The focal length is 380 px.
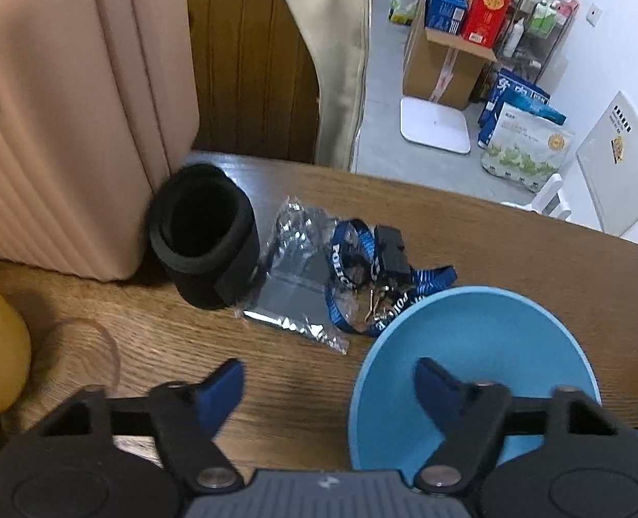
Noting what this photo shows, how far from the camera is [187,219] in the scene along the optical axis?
223 millimetres

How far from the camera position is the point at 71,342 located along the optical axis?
221 mm

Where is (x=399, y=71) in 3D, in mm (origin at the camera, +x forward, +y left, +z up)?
(1713, -393, 936)

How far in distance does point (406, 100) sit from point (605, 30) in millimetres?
928

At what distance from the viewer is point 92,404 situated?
7.5 centimetres

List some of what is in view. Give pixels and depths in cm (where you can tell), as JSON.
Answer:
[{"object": "wooden table", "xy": [589, 278], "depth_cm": 29.0}, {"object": "plastic bag", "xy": [291, 283], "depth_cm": 24.9}, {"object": "blue lanyard", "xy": [363, 278], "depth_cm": 24.9}, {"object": "pink suitcase", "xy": [39, 109], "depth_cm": 10.9}, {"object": "clear glass", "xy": [86, 345]}, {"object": "light blue bowl", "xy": [476, 340], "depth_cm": 19.9}]

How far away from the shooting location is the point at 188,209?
221mm

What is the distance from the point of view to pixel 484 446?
0.06 metres

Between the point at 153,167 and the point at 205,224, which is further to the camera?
the point at 205,224

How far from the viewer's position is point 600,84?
997 mm

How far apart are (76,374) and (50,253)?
8.2cm

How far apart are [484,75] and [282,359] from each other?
5.528 feet

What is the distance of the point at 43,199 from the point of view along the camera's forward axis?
0.15 meters

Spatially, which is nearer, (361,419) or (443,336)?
(361,419)

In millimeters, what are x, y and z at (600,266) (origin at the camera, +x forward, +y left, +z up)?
(299, -272, -5)

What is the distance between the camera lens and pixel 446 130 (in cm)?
147.2

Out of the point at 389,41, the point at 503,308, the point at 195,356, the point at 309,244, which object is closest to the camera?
the point at 503,308

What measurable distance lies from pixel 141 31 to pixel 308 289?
0.18 meters
